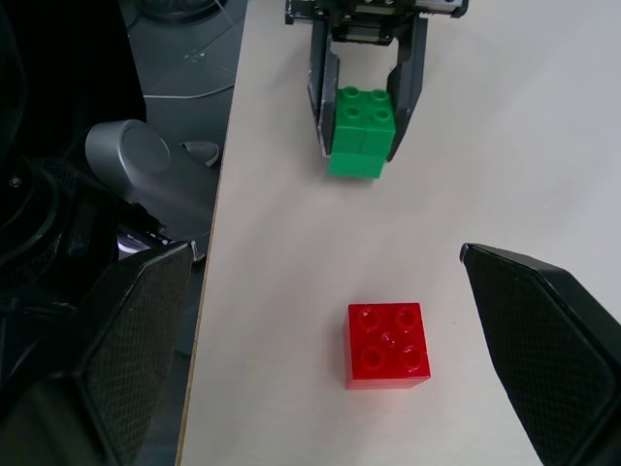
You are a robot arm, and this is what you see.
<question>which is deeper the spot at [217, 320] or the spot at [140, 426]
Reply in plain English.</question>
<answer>The spot at [217, 320], I'd say.</answer>
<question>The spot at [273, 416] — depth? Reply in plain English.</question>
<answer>17.4 centimetres.</answer>
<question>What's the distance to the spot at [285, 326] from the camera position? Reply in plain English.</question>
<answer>Depth: 19.3 centimetres.</answer>
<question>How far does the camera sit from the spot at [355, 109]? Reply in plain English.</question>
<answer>19.7 centimetres.</answer>
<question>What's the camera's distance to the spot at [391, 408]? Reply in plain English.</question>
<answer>Close to 17.6 centimetres.</answer>
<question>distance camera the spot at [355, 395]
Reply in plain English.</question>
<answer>Depth: 17.8 centimetres.</answer>
